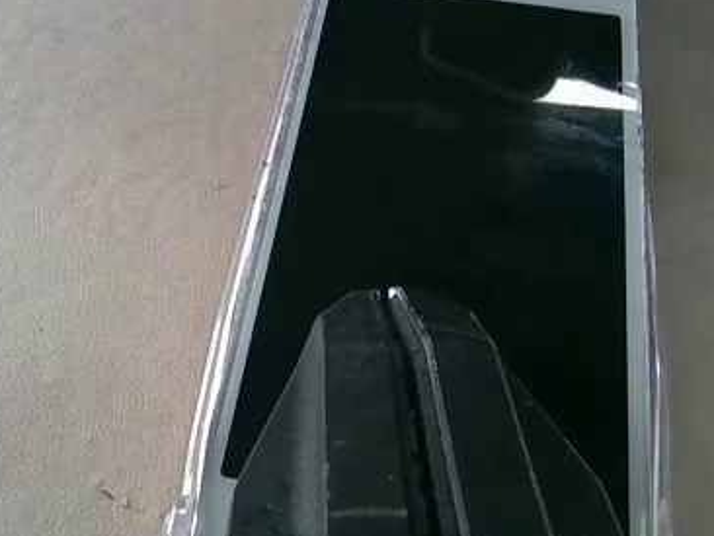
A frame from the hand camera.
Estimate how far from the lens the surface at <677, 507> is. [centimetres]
Its depth is about 10.4 centimetres.
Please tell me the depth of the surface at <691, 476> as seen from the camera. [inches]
About 4.2 inches.
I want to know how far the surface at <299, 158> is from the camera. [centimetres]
Depth: 12.6 centimetres.
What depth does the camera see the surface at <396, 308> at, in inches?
Looks like 3.7 inches.
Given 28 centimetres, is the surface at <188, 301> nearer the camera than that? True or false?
true
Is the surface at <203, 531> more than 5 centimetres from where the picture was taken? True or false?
true
